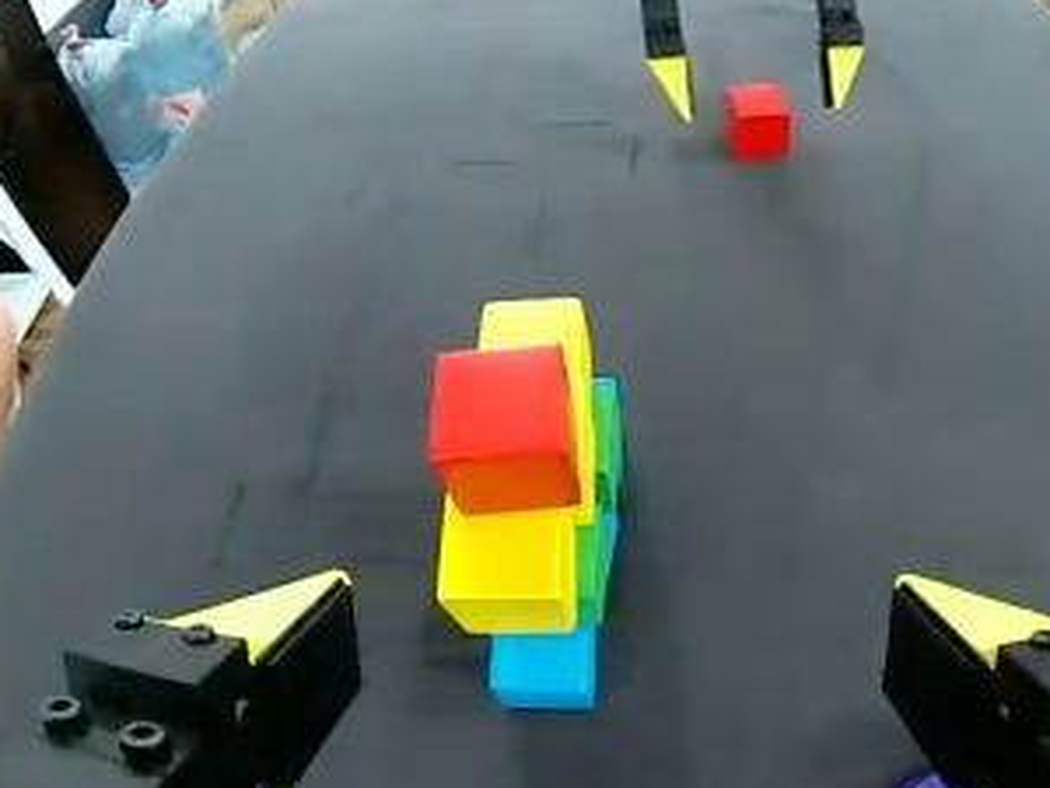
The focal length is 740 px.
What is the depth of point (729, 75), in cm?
45.3
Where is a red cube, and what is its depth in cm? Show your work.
Position in the image: (502, 439)
Endpoints: (494, 352), (507, 509)
Size in the image = sqrt((507 - 494)^2 + (509 - 352)^2) = 158 px
Real size: about 3.7 cm
Distance from the camera = focal length * real size / size in the image = 740 * 3.7 / 158 = 17.3 cm
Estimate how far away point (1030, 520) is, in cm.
25.1
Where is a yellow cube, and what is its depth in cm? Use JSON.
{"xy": [502, 565], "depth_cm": 16.7}
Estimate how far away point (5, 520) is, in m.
0.273
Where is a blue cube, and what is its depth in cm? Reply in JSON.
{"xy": [540, 670], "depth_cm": 20.5}
